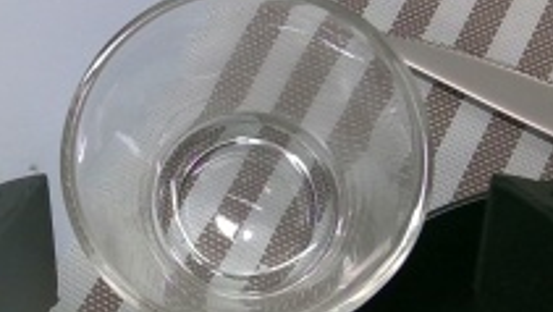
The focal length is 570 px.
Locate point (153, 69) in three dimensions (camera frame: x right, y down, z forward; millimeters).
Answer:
(-30, -21, 135)

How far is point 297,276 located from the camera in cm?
18.7

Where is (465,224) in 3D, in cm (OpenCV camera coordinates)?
(5.5, 2.0, 17.3)

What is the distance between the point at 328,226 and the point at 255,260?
0.027m

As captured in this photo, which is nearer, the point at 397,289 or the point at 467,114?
the point at 397,289

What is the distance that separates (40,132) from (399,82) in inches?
5.33

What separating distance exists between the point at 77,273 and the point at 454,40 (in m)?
0.157

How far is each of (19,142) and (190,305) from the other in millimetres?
113

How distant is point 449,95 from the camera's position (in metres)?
0.208

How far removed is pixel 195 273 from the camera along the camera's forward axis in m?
0.184

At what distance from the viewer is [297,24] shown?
0.431 feet

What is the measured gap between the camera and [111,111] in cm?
12.8

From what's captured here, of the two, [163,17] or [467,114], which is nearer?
[163,17]

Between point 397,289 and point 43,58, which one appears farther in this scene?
point 43,58

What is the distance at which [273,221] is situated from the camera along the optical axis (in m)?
0.194

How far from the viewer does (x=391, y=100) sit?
127 millimetres

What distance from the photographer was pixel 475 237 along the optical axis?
0.575 feet

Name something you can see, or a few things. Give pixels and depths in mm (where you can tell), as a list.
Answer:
- striped placemat (501, 1): 218 mm
- clear glass (247, 158)
